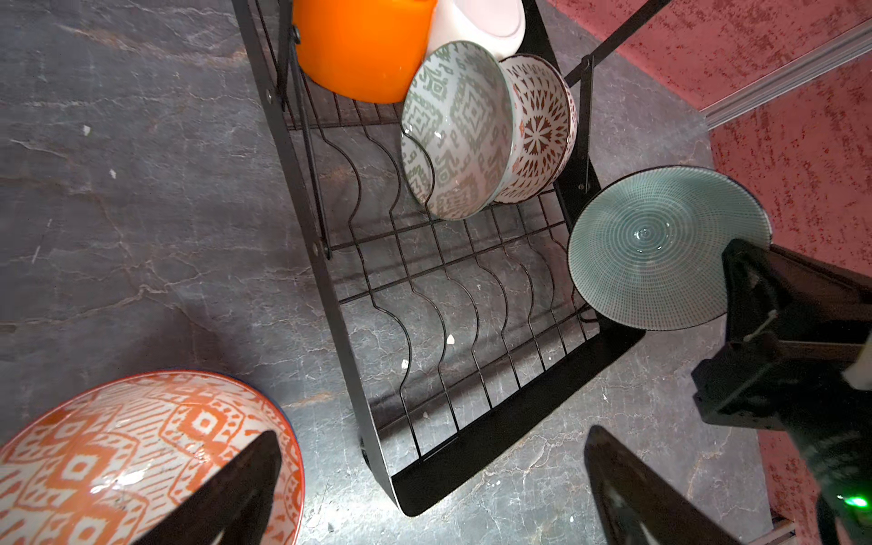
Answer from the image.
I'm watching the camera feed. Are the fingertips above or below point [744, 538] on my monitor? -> The fingertips appear above point [744, 538] in the image.
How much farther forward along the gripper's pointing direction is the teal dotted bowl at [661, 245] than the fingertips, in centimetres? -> 15.3 centimetres ahead.
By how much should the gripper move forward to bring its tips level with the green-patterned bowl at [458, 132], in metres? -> Roughly 0.243 metres.
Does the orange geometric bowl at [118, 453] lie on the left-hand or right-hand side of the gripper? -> Looks like left.
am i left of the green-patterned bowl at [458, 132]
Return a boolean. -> True
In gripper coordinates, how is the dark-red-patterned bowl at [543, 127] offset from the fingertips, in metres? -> You'd move 0.098 metres to the right, 0.073 metres up and 0.220 metres forward.
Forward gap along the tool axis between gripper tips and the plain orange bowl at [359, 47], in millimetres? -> Roughly 198 millimetres ahead of the tips.
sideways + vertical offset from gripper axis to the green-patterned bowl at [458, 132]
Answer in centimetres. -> To center the green-patterned bowl at [458, 132] on the tool axis, the gripper moves 2.7 centimetres to the right and 6.8 centimetres up.
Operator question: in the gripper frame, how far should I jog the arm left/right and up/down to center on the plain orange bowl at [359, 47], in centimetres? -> The in-plane displacement from the gripper axis to the plain orange bowl at [359, 47] amounts to 4.8 centimetres to the left and 12.3 centimetres up.
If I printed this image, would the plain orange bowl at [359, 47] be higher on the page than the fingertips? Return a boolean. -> True.
